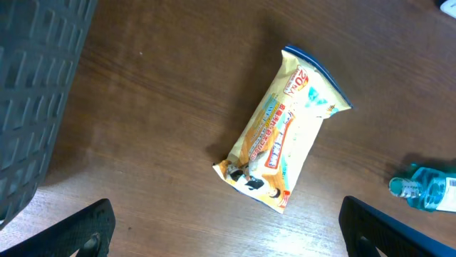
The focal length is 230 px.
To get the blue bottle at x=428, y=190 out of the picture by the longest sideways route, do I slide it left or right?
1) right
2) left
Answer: 2)
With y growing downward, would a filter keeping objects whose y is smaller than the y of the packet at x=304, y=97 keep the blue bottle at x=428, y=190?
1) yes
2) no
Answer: 2)
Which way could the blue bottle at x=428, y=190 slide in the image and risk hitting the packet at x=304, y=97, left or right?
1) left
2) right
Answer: 1)
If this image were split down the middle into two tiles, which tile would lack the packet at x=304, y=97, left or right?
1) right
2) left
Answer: 2)
